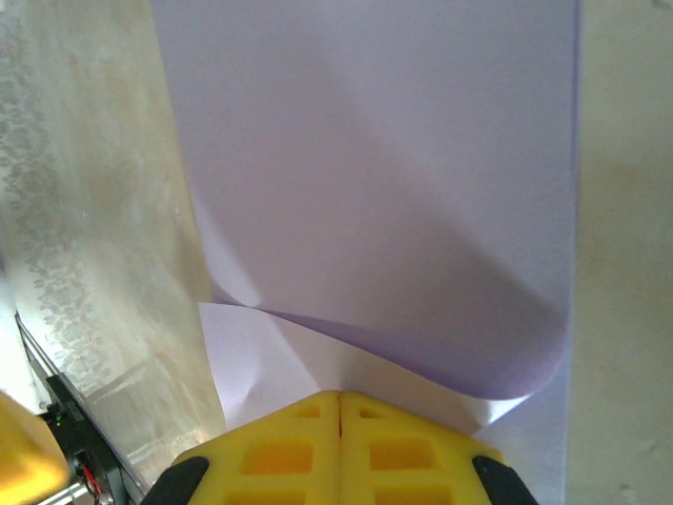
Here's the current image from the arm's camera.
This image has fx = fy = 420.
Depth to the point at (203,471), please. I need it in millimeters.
~60 mm.

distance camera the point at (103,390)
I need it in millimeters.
~284 mm.

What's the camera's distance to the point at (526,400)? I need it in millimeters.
~62 mm.

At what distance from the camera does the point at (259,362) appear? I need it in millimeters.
~115 mm.

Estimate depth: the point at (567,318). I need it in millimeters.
~55 mm.

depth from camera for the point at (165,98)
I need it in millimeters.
~117 mm.

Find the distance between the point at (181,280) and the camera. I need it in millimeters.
~142 mm.

